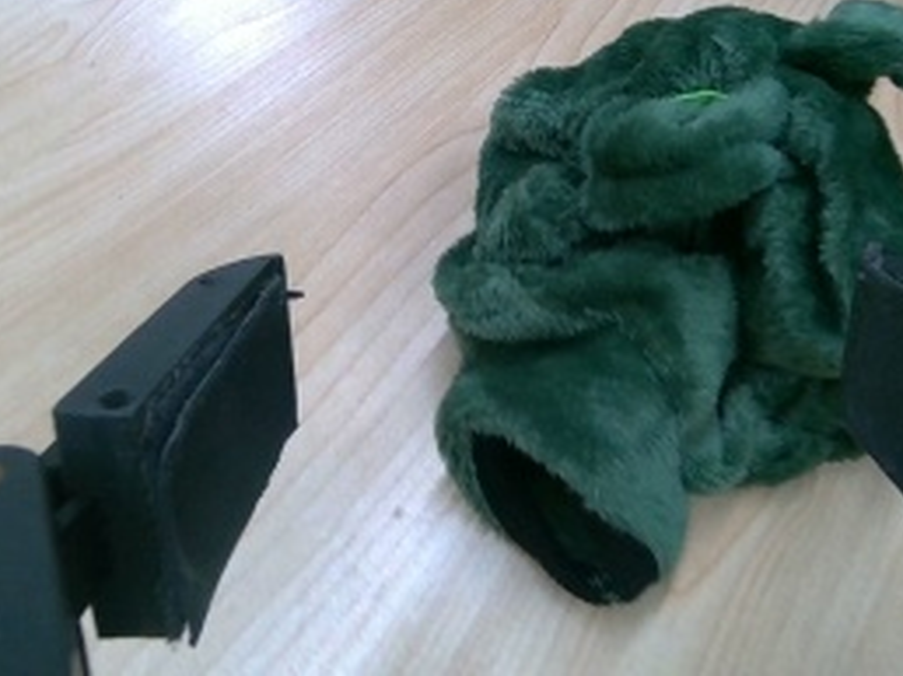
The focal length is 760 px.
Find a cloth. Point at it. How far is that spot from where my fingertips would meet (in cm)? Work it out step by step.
Where the fingertips would meet: at (555, 306), depth ≈ 11.4 cm
Cloth: at (701, 292), depth ≈ 16.5 cm
Forward = object depth - fingertip depth = 16.5 - 11.4 = 5.1 cm
Right of the fingertips ≈ 3.6 cm
Down from the fingertips ≈ 0.0 cm
Straight-line distance = sqrt(forward^2 + right^2 + down^2) = sqrt(5.1^2 + 3.6^2 + 0.0^2) = 6.2 cm
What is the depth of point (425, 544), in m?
0.185
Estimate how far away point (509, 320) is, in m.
0.176
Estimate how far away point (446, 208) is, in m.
0.243
